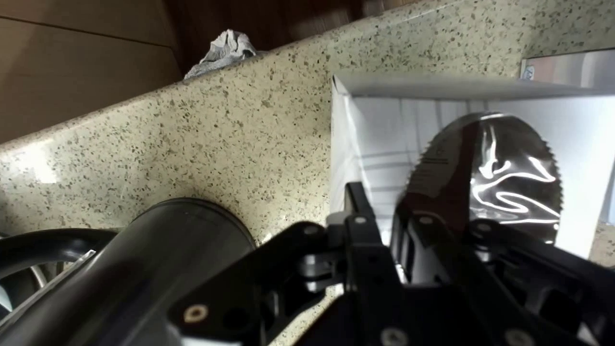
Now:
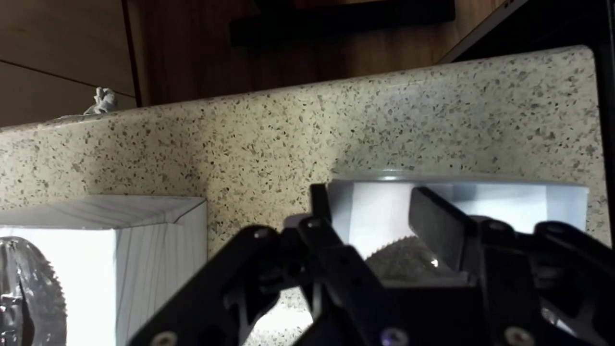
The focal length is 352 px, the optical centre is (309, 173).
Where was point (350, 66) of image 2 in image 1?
out of view
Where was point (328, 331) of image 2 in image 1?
on the gripper
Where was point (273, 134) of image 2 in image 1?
[448, 36]
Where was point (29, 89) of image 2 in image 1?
[97, 54]
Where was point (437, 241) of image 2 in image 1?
on the gripper
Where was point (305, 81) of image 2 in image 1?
out of view
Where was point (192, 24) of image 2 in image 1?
out of view
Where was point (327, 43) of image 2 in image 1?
out of view
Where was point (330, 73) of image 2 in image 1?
out of view
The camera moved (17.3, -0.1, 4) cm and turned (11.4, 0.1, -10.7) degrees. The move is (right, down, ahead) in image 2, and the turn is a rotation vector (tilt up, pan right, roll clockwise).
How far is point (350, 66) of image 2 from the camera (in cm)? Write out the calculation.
Match in image 1: out of view, so can't triangulate
Depth by eye ~ 113.1 cm
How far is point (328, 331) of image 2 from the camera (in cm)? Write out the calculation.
Match in image 1: it moves with the camera, so can't triangulate
Depth by eye ~ 8.2 cm
